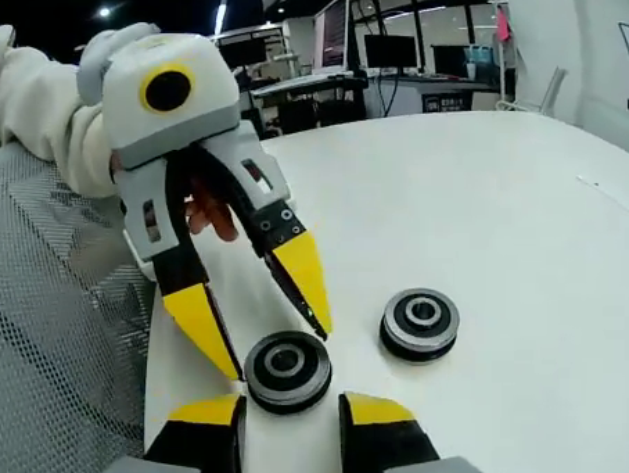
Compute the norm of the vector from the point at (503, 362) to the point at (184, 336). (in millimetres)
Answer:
They're about 196 millimetres apart.
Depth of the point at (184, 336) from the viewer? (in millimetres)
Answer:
It's roughly 172 millimetres from the lens.
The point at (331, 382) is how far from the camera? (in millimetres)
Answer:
It's 136 millimetres away.
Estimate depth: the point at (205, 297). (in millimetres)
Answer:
It's 119 millimetres away.
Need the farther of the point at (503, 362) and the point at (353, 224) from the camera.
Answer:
The point at (353, 224), it's more distant.
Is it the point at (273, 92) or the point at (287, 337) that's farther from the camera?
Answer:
It would be the point at (273, 92).
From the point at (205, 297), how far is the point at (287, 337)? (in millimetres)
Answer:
Around 48 millimetres.
